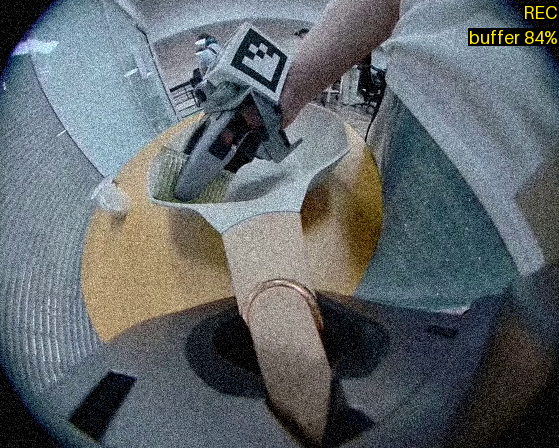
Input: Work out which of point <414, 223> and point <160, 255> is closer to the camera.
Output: Point <414, 223>
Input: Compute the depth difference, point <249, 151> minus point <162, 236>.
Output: About -0.036 metres
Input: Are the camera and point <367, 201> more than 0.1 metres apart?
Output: Yes
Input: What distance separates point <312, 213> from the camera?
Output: About 0.201 metres
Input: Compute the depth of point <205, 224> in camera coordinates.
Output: About 0.206 metres
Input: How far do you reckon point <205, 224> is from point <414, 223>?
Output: About 0.275 metres
